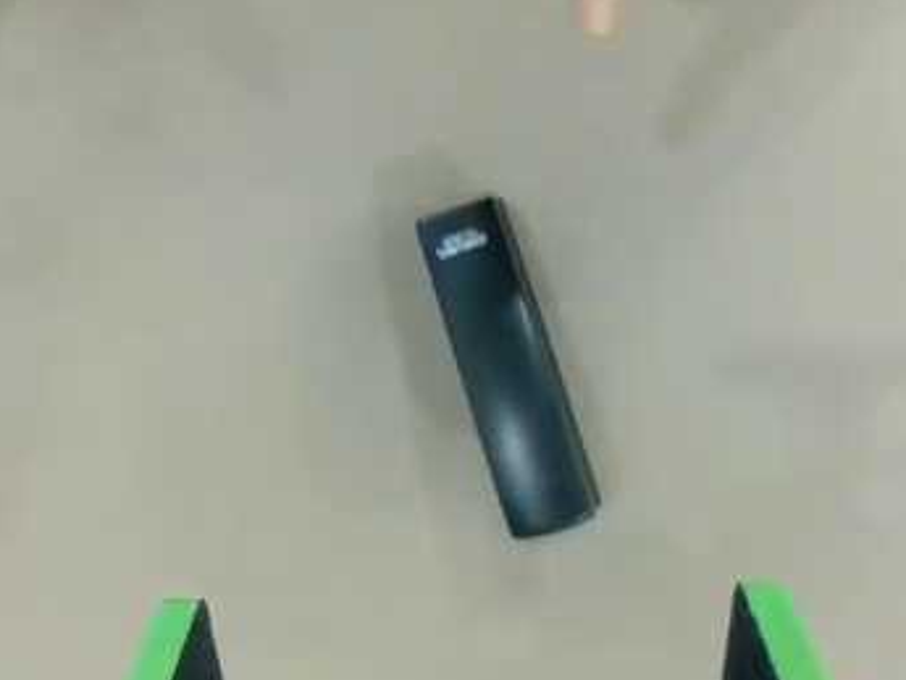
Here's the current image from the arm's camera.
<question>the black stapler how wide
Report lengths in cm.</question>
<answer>3.1</answer>
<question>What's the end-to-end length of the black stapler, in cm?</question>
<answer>10.8</answer>
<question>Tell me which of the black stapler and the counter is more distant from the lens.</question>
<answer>counter</answer>
